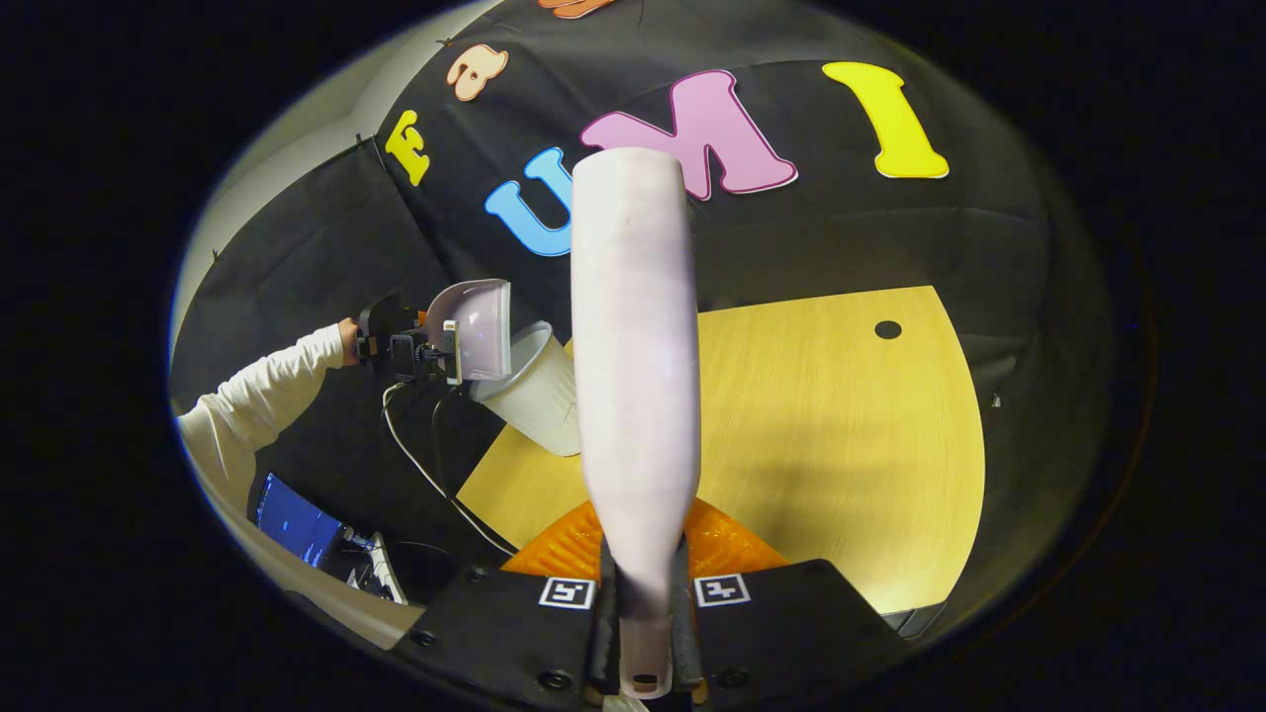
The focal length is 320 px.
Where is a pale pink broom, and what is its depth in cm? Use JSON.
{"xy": [633, 346], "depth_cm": 8.5}
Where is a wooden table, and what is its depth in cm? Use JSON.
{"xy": [841, 425], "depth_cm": 43.4}
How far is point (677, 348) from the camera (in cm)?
8.8
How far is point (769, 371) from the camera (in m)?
0.597
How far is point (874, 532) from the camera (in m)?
0.279
